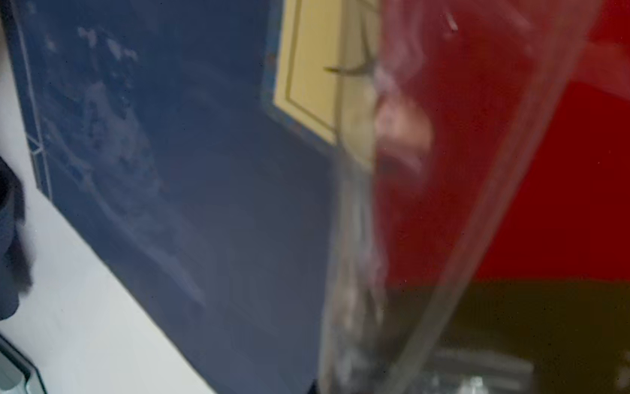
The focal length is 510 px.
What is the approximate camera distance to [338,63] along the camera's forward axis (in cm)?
7.7

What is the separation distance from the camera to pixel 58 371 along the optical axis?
11.36 inches

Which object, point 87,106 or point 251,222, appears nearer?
point 251,222

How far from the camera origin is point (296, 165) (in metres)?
0.095

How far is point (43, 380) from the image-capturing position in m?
0.318

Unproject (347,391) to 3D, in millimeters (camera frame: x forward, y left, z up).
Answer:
(102, -7, -34)

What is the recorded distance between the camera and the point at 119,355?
214 mm

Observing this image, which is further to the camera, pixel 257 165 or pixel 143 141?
pixel 143 141

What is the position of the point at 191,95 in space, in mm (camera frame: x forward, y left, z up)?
(108, 25, 20)

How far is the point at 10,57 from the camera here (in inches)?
6.06

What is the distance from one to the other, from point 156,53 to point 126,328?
4.57 inches

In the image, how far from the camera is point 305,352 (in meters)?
0.124

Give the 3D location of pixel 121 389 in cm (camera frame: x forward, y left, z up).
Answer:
(23.4, 7.5, -7.0)

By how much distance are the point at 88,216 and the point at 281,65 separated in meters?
0.110

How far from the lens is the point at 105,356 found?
228mm

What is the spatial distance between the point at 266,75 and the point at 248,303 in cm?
6.0

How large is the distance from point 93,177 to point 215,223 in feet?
0.173

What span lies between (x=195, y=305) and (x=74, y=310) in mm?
95

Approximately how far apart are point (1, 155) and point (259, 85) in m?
0.141

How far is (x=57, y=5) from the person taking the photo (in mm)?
124
